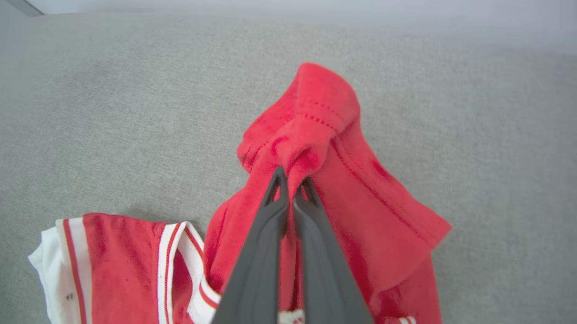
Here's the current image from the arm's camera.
**Question:** How distant is the surface at (99, 27) from the surface at (42, 219), in cm? A rough figure will do. Digits only.
**Answer:** 29

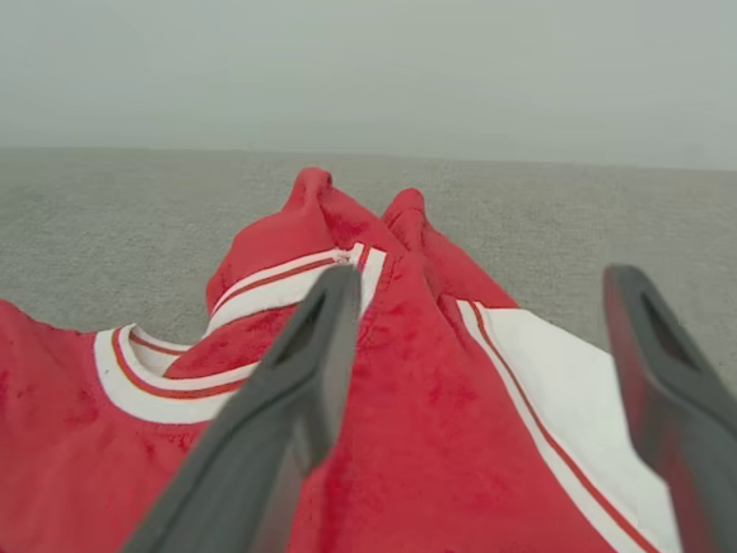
**Question:** How distant is the surface at (449, 274) from the surface at (545, 143), in cm? A rough figure will do. Digits only.
**Answer:** 37

